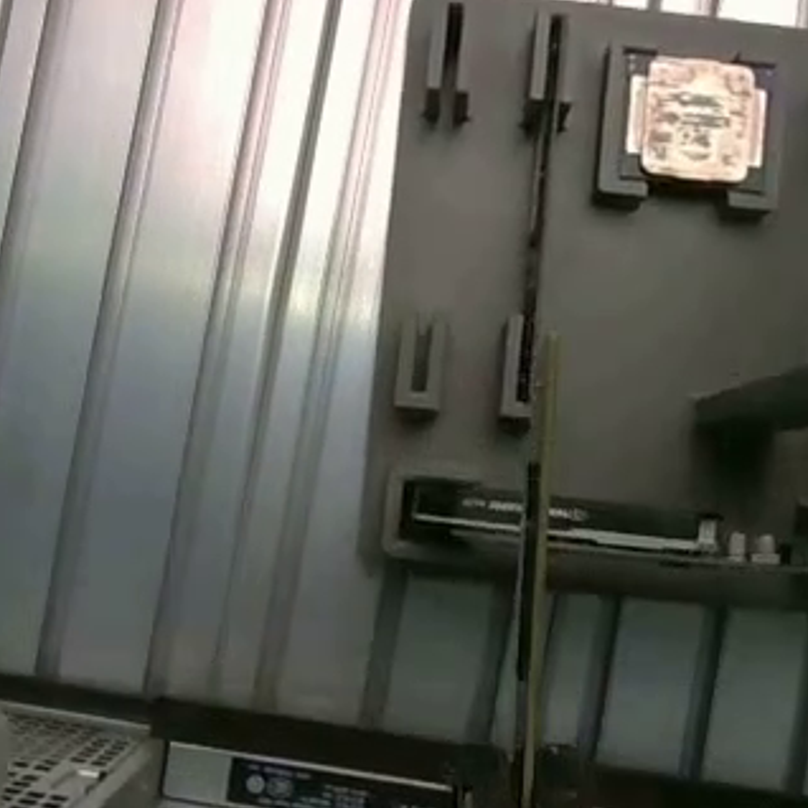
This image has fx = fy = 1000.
The processor chip at 705,102 less wide than 0.097 meters? Yes or no? Answer: Yes
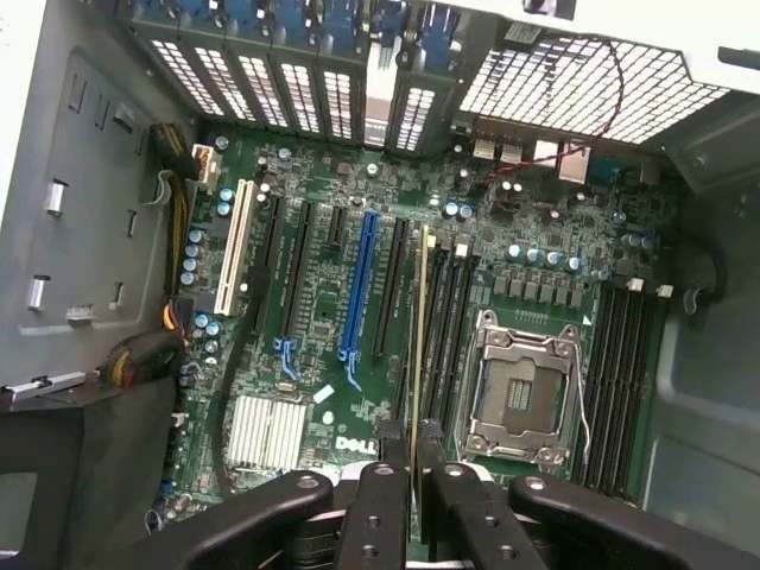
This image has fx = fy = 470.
The processor socket less wide than 0.2 meters? Yes or no? Answer: Yes
